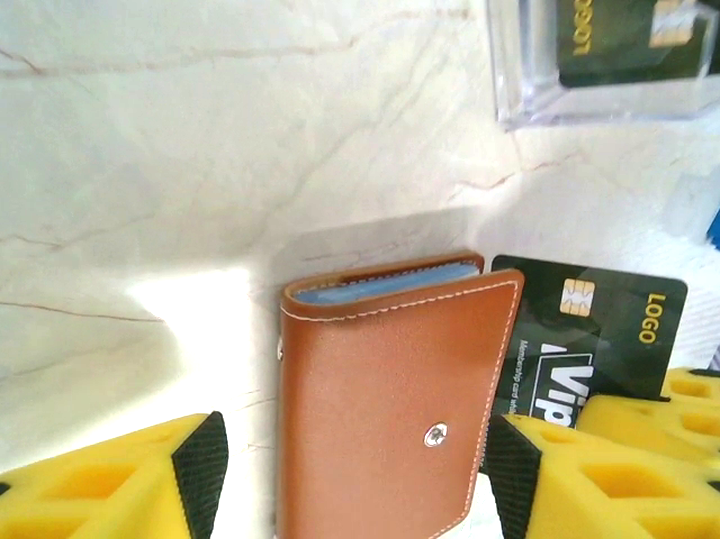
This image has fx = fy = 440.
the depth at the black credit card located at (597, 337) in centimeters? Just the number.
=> 13.6
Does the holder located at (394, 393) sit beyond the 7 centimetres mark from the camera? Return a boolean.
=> true
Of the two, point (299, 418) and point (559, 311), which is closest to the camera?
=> point (299, 418)
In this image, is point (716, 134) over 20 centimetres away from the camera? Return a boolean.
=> true
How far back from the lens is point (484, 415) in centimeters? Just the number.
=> 14.7
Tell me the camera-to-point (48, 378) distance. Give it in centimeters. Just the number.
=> 8.7
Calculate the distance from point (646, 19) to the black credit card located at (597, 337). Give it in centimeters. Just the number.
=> 8.9
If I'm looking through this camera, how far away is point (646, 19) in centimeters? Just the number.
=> 11.2
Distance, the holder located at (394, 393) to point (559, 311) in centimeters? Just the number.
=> 6.1
